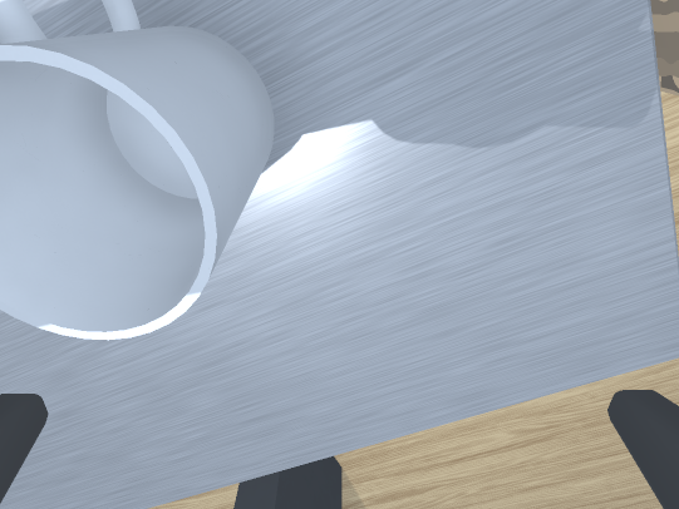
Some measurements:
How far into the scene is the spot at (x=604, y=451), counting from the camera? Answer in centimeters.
167.8cm from the camera.
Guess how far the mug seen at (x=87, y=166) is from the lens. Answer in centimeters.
It's roughly 18.5cm from the lens.
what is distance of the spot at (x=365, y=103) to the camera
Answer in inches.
That's 8.1in.
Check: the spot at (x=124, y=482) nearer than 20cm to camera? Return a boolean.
False
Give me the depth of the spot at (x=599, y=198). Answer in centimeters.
Roughly 22.5cm.
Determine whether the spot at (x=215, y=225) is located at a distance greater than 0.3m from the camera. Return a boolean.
False
